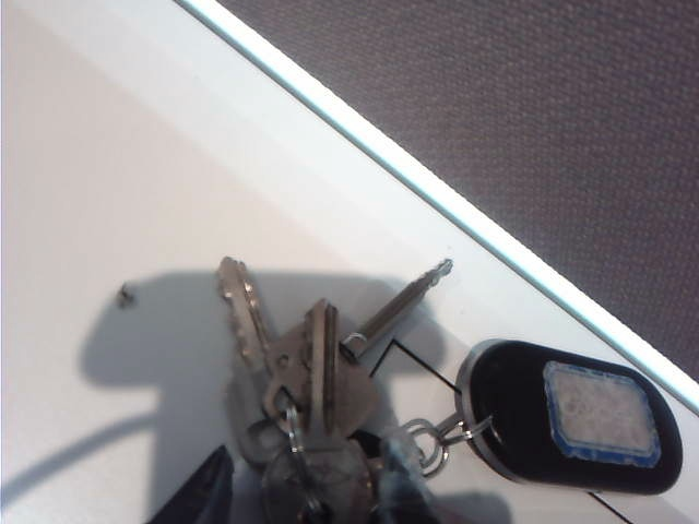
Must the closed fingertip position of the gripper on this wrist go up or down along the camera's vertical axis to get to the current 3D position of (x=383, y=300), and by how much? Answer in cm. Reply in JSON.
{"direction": "up", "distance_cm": 2.6}

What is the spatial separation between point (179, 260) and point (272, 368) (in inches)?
1.41

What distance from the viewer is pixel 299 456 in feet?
0.349

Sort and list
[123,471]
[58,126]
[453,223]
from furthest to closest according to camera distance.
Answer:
[453,223] → [58,126] → [123,471]

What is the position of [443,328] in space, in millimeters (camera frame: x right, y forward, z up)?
(25, 143, -19)

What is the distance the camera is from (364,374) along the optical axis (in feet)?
0.410

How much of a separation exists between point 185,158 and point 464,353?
0.311ft

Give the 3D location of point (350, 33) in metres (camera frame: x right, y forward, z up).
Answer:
(-0.001, 0.116, 0.053)

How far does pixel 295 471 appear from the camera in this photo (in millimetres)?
107

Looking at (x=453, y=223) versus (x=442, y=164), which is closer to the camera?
(x=442, y=164)

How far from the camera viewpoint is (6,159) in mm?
119

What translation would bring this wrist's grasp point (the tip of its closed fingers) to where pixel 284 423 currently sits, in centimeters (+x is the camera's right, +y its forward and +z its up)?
(-0.7, 1.6, 0.1)

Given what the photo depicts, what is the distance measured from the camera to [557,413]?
0.130 m

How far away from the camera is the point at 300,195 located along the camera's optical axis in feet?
0.468

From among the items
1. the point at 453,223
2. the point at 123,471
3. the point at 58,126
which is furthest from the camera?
the point at 453,223

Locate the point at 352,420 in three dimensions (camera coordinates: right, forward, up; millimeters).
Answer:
(-1, 118, -38)

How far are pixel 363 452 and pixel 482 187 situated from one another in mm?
72

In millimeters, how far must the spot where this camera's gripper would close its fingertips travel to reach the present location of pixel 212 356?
37

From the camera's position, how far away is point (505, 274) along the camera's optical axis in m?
0.157

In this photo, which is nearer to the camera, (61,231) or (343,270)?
(61,231)

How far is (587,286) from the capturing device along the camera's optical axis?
5.33 inches

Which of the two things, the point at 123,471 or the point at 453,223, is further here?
the point at 453,223

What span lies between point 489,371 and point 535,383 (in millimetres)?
13

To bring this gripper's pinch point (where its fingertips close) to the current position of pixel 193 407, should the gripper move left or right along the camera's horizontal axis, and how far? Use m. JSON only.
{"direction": "left", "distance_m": 0.028}

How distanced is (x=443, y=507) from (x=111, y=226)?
107mm

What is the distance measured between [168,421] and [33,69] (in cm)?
9.7

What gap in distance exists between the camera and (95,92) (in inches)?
5.23
